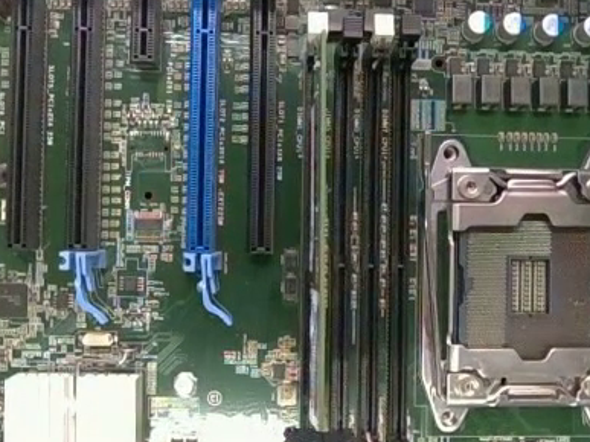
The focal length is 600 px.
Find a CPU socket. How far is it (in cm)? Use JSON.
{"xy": [529, 294], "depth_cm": 21.3}
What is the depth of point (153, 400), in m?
0.210
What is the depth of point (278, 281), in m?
0.213
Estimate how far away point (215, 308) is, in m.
0.199
